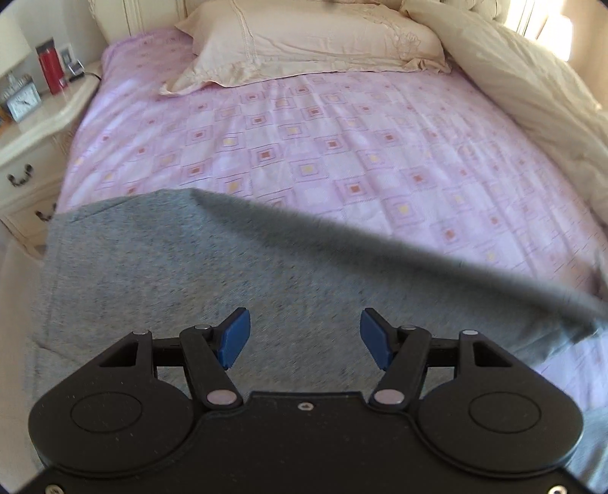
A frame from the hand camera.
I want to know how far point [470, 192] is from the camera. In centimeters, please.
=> Depth: 32.4 centimeters.
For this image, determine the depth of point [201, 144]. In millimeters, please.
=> The camera is 332 millimeters from point [201, 144].
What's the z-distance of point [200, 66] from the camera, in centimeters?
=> Its depth is about 40.3 centimeters.
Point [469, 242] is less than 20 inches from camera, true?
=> Yes.
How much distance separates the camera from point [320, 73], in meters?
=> Roughly 0.468 meters from the viewpoint.
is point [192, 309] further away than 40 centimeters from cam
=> No.
